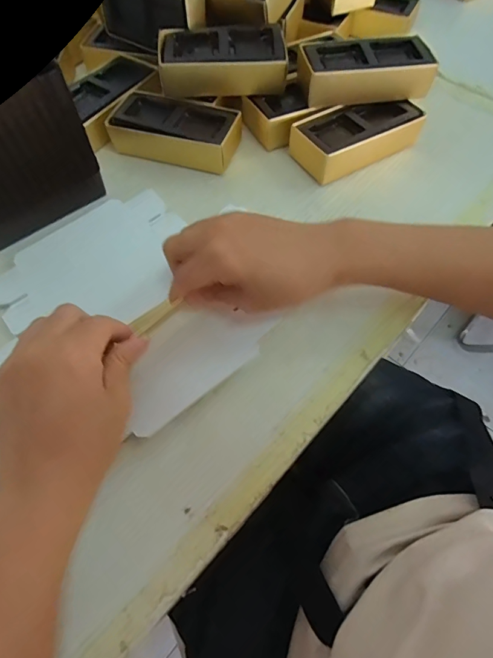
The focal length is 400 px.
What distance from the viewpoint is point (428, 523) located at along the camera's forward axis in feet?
1.076

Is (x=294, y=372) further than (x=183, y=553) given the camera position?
Yes

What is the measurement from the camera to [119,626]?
20.9 cm

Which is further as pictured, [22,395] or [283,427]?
[283,427]

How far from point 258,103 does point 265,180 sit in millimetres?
75

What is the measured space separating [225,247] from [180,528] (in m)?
0.166

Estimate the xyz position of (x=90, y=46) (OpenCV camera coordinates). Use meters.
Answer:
(-0.170, -0.308, 0.431)

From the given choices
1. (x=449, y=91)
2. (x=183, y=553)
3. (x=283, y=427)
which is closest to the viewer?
(x=183, y=553)

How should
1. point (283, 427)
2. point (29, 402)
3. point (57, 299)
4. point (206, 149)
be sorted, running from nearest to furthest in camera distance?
point (29, 402)
point (283, 427)
point (57, 299)
point (206, 149)

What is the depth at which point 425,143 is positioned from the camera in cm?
39.8

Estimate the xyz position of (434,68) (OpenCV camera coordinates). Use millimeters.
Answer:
(167, -231, 350)

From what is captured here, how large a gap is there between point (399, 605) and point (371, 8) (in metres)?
0.588

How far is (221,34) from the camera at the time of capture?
36.6 centimetres

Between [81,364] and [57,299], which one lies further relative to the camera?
[57,299]

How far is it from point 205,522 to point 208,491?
0.017 metres

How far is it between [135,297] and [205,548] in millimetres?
188

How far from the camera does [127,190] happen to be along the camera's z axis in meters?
0.362

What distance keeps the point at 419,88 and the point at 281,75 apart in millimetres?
127

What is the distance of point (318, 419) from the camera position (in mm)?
262

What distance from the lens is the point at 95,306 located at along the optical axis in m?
0.310

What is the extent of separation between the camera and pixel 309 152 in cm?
35.8

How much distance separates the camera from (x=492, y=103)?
0.420 m

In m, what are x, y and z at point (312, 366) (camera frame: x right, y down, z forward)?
(0.047, 0.027, 0.279)
